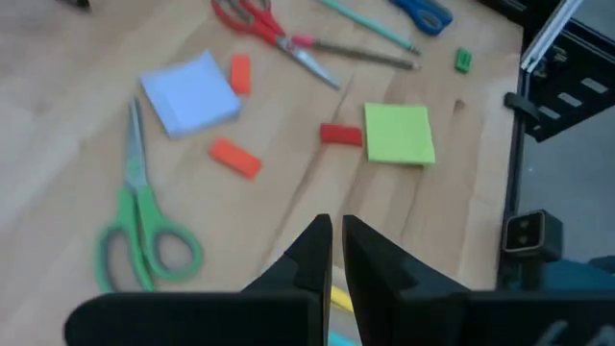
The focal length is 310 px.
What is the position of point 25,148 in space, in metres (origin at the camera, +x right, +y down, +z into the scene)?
(-0.240, -0.023, 0.260)

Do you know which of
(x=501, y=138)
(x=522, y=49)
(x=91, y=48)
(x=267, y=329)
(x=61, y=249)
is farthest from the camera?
(x=522, y=49)

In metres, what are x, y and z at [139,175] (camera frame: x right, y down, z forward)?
(-0.149, -0.001, 0.271)

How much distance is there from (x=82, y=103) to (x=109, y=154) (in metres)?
0.06

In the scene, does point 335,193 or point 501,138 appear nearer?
point 335,193

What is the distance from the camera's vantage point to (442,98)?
0.42m

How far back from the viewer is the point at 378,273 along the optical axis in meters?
0.07

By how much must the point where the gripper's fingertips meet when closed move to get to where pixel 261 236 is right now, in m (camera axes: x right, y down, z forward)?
(-0.053, 0.036, 0.172)

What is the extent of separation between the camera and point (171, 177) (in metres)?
0.28

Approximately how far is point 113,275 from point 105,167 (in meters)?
0.09

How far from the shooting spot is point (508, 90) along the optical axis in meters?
0.46

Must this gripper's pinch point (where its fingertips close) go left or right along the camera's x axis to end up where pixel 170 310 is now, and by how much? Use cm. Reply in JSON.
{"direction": "left", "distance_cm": 2.6}

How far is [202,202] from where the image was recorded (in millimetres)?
280

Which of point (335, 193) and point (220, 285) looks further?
point (335, 193)

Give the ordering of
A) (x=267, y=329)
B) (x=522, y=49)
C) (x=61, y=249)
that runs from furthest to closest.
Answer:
(x=522, y=49), (x=61, y=249), (x=267, y=329)

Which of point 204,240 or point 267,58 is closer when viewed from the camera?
point 204,240

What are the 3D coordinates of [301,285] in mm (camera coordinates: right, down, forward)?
(-2, 21, 61)

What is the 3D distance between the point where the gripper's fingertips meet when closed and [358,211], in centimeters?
21.2

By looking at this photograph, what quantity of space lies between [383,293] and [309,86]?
328 millimetres

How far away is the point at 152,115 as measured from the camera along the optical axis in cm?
30.1

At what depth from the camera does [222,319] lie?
36 millimetres

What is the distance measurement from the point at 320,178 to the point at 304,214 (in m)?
0.04

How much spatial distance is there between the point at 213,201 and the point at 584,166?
2.29 m

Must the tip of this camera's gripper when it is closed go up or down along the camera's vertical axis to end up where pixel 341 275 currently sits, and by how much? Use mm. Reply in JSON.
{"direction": "down", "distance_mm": 72}

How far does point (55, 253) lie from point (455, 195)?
384 millimetres

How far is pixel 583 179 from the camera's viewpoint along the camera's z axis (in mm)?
1767

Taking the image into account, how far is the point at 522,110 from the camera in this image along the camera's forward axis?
440mm
